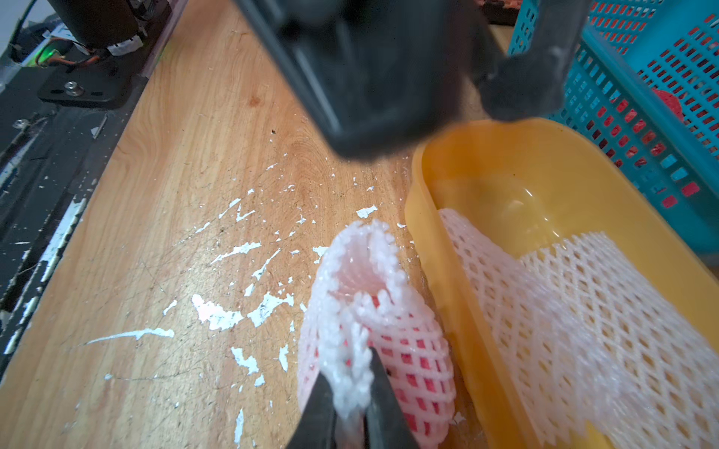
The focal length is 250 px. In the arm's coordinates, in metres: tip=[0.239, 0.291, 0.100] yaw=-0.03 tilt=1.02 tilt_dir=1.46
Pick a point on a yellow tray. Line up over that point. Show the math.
Yellow tray: pixel (522, 176)
Spot straight below the gripper: (353, 362)
Gap right in the picture ≈ 0.179 m
Gap up in the picture ≈ 0.161 m
Picture right, in the arm's axes = (cos(yaw), sin(yaw)) = (cos(-0.03), sin(-0.03)) = (1.000, -0.030)
Picture up, in the arm's axes = (-sin(yaw), cos(yaw)) = (0.030, 1.000)
Move = gap right × picture right + gap up × picture up = 0.179 × (1.000, -0.030) + 0.161 × (0.030, 1.000) = (0.184, 0.156) m
New position = tip + move = (0.239, 0.291) + (0.184, 0.156) = (0.423, 0.447) m
Distance to move = √(0.184² + 0.156²) = 0.241 m
Lined up already (within 0.02 m)? 0.241 ≥ 0.02, so no
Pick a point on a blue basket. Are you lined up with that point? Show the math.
Blue basket: pixel (600, 97)
Spot straight below the gripper: (353, 362)
Gap right in the picture ≈ 0.209 m
Gap up in the picture ≈ 0.189 m
Picture right, in the arm's axes = (cos(yaw), sin(yaw)) = (cos(-0.03), sin(-0.03)) = (1.000, -0.030)
Picture up, in the arm's axes = (-sin(yaw), cos(yaw)) = (0.030, 1.000)
Move = gap right × picture right + gap up × picture up = 0.209 × (1.000, -0.030) + 0.189 × (0.030, 1.000) = (0.215, 0.183) m
New position = tip + move = (0.239, 0.291) + (0.215, 0.183) = (0.454, 0.474) m
Distance to move = √(0.215² + 0.183²) = 0.282 m
Lined up (within 0.02 m)? 0.282 ≥ 0.02, so no
